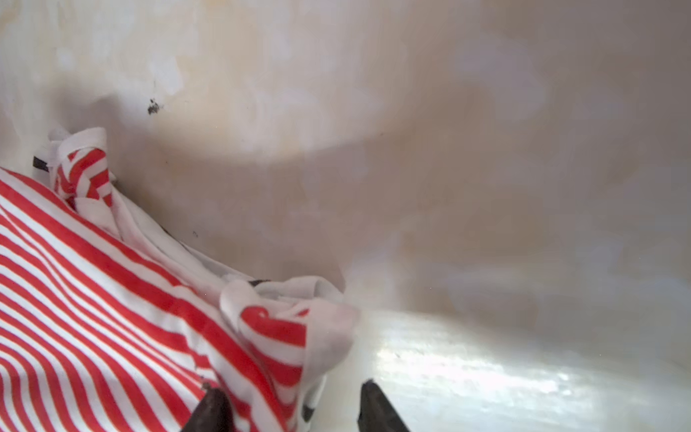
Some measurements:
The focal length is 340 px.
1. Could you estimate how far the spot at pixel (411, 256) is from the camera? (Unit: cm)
Around 11.6 cm
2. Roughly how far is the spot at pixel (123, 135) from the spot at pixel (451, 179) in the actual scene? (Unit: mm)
Around 157 mm
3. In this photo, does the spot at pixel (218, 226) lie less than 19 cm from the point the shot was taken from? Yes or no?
Yes
